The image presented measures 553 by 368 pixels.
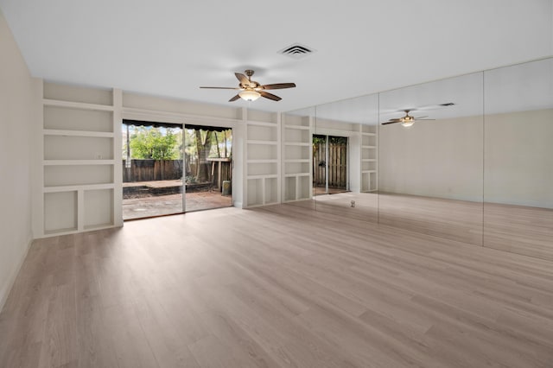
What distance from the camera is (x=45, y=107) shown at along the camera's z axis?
4.43 meters

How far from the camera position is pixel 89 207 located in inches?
193

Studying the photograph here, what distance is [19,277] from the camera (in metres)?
2.78

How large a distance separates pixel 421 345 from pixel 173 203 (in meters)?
5.69

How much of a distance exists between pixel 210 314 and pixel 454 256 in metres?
3.03

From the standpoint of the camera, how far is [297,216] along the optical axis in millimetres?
5879

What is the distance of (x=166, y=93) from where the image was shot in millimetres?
5266

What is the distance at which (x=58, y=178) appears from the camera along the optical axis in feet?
15.0

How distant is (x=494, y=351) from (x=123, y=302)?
270 centimetres

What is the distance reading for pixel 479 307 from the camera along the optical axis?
221 centimetres

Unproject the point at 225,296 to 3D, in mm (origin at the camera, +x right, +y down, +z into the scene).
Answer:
(-443, 989, 2389)

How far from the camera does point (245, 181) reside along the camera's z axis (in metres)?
6.84

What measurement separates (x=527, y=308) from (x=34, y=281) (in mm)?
4436

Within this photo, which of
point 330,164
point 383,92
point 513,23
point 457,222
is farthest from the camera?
point 330,164

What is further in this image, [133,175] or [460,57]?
[133,175]

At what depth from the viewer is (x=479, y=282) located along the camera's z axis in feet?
8.78

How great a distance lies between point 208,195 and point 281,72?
12.2 feet

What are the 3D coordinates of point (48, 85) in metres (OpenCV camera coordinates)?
(-3.74, -1.62, 4.47)

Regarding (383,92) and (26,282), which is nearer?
(26,282)

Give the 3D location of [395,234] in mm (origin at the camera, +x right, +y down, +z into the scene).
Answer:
(1934, 823, 4434)

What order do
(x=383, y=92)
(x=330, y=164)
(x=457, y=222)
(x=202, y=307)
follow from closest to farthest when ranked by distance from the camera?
(x=202, y=307) → (x=457, y=222) → (x=383, y=92) → (x=330, y=164)

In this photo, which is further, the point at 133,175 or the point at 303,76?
the point at 133,175

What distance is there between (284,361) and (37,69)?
16.2 feet
